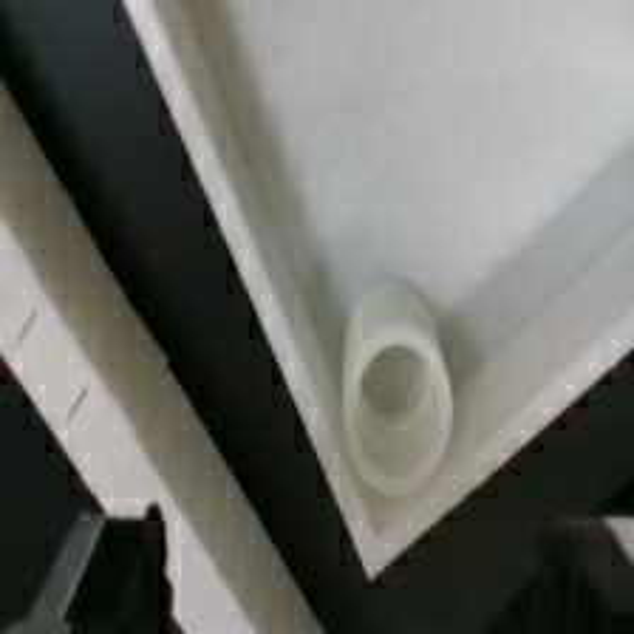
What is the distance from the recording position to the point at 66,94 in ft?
0.485

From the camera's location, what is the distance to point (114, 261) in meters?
0.158

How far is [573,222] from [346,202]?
74 mm

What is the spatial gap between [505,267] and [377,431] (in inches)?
2.10

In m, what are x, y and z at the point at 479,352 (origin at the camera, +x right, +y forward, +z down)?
(0.055, 0.157, 0.008)

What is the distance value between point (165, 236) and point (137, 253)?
0.011m

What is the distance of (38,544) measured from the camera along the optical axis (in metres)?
0.185

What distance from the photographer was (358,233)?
5.94 inches

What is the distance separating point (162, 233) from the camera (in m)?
0.156

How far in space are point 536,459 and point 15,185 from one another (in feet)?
0.599

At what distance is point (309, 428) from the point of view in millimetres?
138

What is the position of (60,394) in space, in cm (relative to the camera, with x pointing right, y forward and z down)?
(-8.3, 14.3, 1.5)

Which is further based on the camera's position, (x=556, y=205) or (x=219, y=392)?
(x=219, y=392)

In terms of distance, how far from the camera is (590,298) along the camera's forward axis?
0.143m

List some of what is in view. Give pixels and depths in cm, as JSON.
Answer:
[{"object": "round socket", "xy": [397, 383], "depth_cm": 16.0}]

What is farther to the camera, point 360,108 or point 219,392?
point 219,392

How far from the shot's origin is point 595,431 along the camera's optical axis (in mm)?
160
